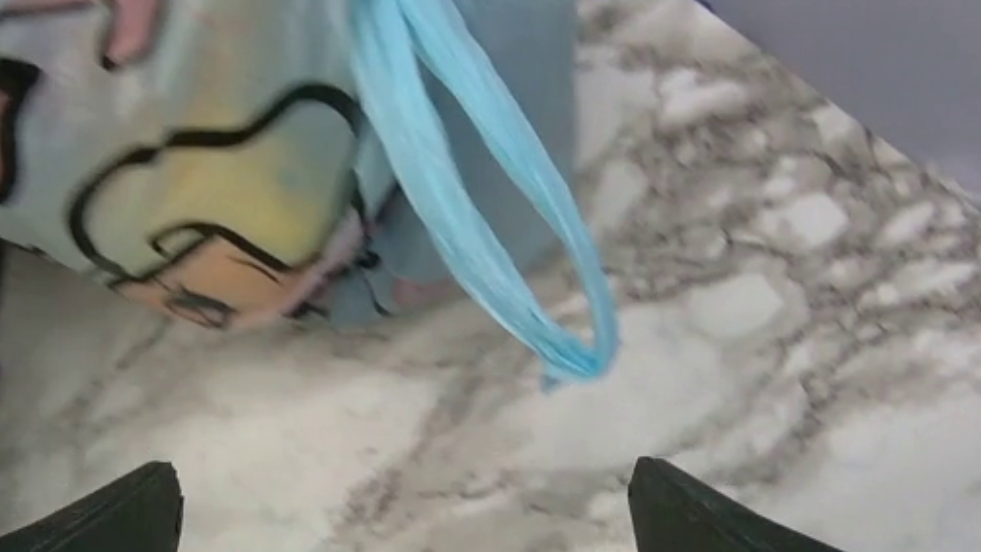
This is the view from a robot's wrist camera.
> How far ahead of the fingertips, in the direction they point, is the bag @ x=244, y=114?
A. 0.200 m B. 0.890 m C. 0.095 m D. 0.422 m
C
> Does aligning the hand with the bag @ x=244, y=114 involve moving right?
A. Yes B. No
B
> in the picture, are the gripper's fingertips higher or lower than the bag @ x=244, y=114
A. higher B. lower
B
